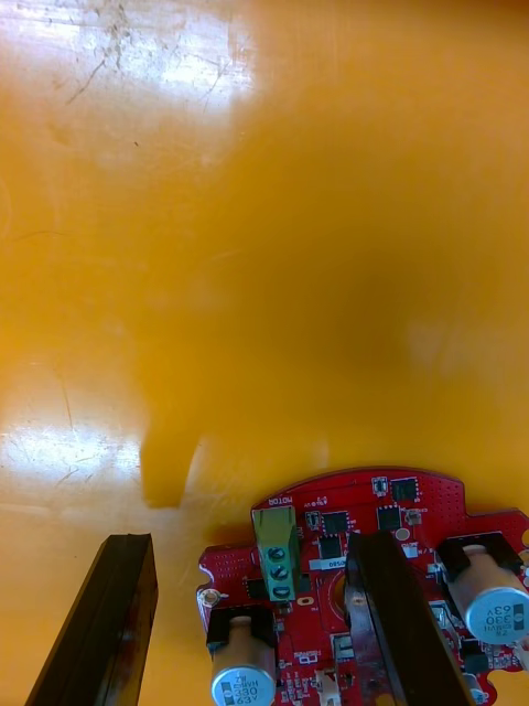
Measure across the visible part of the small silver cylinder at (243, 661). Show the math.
Actual span ≈ 1.5 cm
Edges: (213, 661), (274, 661)
Apparent span = 274 - 213 = 61 px
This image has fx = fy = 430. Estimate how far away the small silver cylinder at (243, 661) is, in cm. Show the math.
Distance from the camera = focal length * actual span / apparent span = 430 * 1.5 / 61 = 10.6 cm
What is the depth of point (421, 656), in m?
0.069
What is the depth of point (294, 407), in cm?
10.2
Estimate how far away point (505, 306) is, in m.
0.093
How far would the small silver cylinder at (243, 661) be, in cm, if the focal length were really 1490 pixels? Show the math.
Distance from the camera = focal length * actual span / apparent span = 1490 * 1.5 / 61 = 36.6 cm
